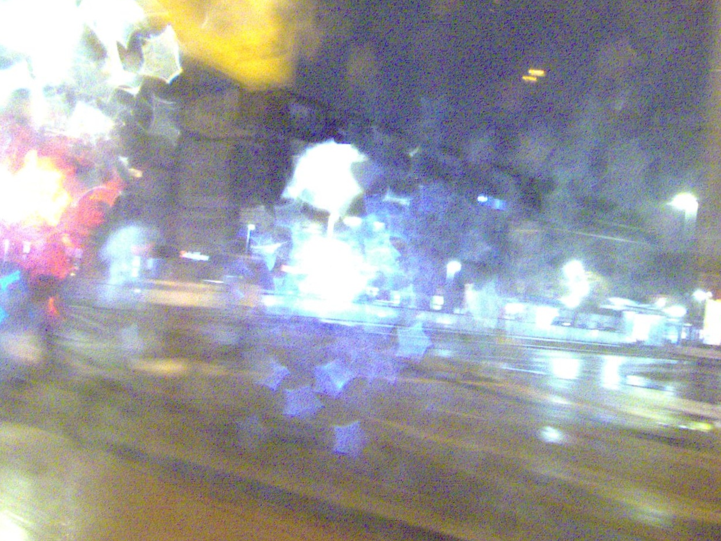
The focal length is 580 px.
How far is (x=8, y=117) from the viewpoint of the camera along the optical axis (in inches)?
269

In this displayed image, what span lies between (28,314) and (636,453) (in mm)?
6772

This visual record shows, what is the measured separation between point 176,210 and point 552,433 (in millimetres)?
43675

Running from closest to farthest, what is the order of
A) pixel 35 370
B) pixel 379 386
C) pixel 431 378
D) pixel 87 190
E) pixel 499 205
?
pixel 35 370 < pixel 379 386 < pixel 431 378 < pixel 87 190 < pixel 499 205

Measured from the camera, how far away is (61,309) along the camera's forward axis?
21.5ft

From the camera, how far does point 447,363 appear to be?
15.4 meters

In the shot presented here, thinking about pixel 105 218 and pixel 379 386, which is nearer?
pixel 379 386

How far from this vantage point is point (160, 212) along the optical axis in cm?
4552

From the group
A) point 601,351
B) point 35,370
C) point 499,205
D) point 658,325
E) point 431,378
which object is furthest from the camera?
point 499,205

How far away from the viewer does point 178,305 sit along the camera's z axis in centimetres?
543

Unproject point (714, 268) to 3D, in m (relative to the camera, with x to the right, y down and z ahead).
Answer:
(4.19, -0.02, 7.06)

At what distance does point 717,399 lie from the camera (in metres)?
6.89

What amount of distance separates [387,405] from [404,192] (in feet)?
165

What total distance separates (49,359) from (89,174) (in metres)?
36.7

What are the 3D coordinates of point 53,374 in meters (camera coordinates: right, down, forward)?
(-3.57, 1.16, 6.59)

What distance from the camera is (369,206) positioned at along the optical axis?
58.0 metres

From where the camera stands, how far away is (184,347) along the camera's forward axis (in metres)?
5.49

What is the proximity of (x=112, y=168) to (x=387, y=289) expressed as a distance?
93.9 feet

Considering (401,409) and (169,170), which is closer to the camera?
(401,409)

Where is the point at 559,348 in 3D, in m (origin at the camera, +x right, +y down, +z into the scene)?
(11.45, 4.36, 33.81)

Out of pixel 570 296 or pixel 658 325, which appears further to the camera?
pixel 570 296

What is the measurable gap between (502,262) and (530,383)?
170 ft

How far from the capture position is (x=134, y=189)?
131 feet
